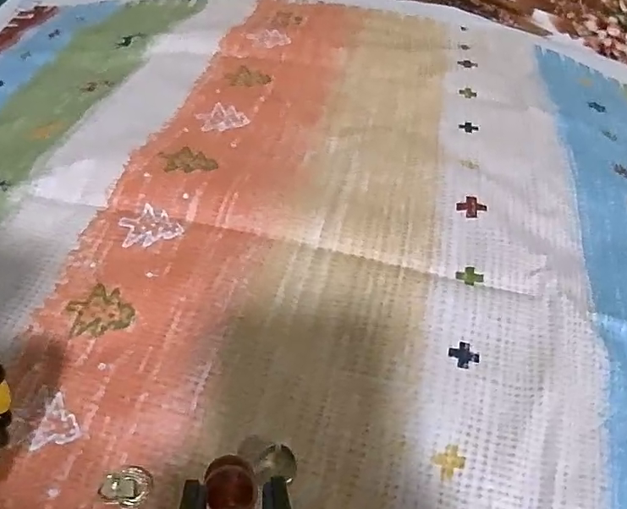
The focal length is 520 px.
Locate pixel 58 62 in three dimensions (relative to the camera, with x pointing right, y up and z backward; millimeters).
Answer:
(-260, 222, -489)

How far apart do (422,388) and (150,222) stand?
0.191 metres

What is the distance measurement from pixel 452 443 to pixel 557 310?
0.112 metres

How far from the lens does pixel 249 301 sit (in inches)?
10.84

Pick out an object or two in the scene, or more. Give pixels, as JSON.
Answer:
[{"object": "small gold ring", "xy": [126, 487]}]

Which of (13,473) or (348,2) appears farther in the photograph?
(348,2)

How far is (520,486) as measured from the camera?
0.210 m

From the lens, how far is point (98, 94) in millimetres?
432

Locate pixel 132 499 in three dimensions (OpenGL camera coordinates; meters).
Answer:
(-0.077, -0.104, -0.196)

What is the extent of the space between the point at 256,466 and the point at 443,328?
122mm

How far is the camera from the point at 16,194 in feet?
1.099

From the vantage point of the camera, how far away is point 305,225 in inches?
12.51

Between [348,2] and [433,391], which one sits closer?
[433,391]

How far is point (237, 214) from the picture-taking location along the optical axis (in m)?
0.322

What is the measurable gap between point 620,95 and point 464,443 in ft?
1.611

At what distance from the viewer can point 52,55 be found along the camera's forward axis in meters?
0.505

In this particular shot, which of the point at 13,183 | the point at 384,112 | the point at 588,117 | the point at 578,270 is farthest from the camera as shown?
the point at 588,117

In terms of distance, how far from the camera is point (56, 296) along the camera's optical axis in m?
0.272
